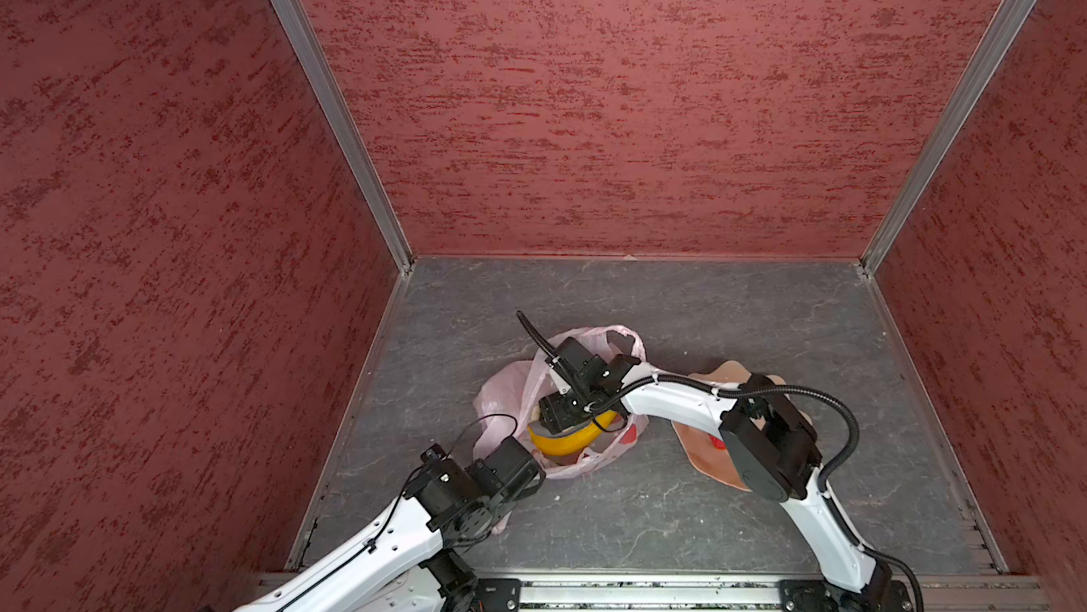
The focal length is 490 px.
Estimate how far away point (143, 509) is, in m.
0.583
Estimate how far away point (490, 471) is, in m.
0.612
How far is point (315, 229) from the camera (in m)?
0.912
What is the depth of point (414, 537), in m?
0.501
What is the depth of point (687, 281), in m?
1.200
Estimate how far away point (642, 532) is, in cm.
83.0
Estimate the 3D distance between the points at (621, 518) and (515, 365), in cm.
33.5
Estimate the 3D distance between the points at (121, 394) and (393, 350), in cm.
51.2
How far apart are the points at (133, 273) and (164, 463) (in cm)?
24.0
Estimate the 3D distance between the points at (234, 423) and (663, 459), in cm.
68.8
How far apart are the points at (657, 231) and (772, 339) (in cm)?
37.3
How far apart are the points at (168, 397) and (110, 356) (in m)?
0.092
